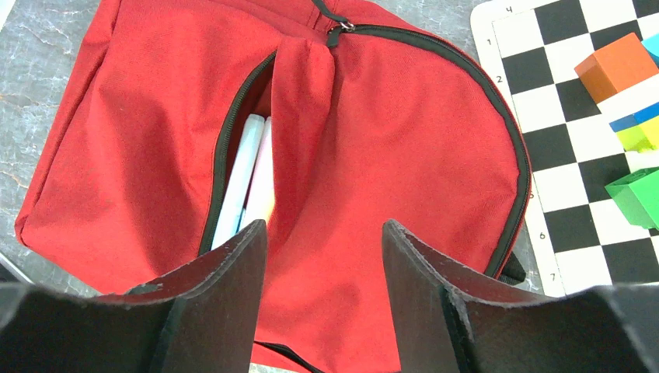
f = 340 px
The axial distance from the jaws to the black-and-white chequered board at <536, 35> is 222 millimetres.
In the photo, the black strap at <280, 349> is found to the left of the gripper.
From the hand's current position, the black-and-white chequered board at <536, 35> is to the right.
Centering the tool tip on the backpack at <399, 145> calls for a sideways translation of 59 millimetres to the right.
